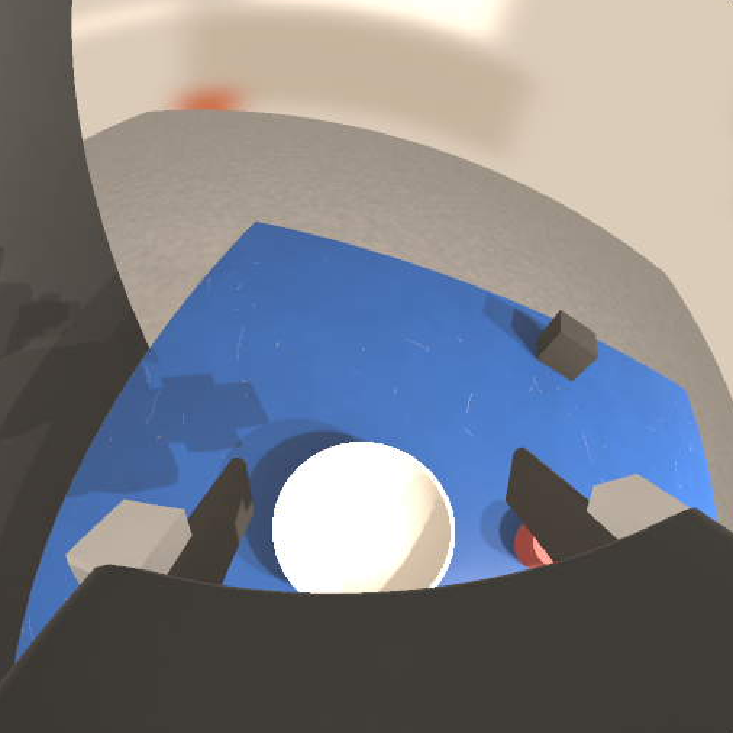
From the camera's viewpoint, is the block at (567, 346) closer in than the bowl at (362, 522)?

no

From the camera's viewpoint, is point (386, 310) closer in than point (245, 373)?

no

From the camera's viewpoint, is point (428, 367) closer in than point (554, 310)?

yes

